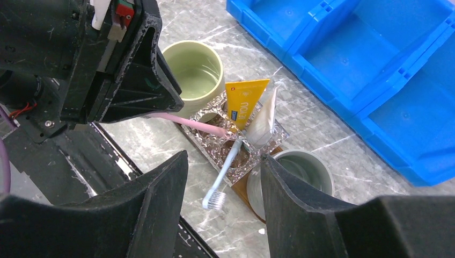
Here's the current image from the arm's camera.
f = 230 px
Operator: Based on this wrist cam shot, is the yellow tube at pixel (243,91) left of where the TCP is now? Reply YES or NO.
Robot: NO
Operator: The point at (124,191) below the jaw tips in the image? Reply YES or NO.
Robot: YES
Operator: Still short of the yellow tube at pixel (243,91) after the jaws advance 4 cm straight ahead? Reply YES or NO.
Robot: YES
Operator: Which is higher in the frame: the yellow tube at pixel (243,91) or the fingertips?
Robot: the yellow tube at pixel (243,91)
